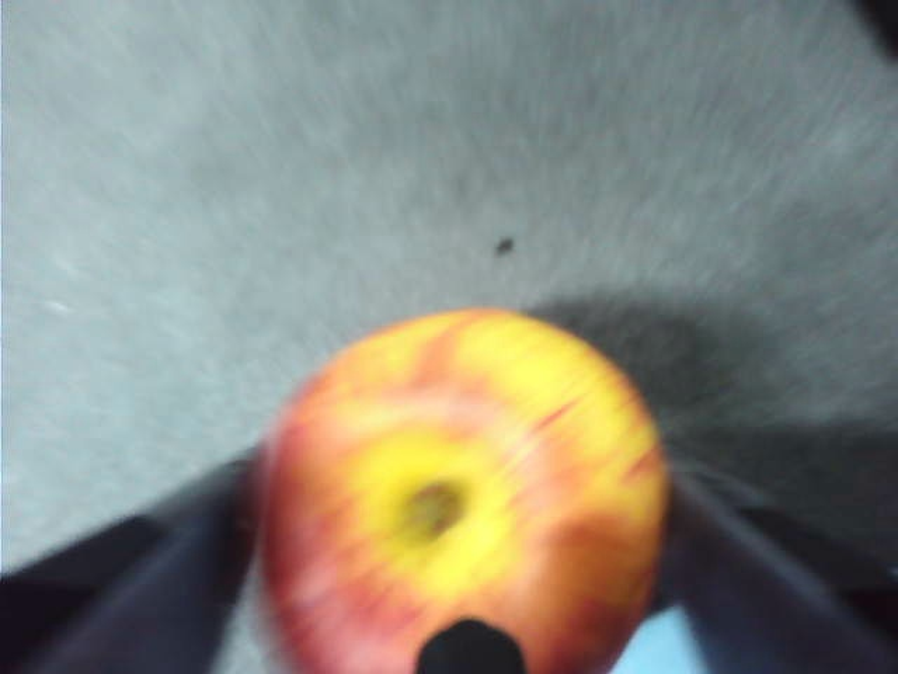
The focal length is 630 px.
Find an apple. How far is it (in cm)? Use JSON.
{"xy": [466, 466], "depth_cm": 9.2}
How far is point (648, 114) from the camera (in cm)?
15.9
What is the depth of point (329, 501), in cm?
9.2
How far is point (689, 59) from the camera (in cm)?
15.9
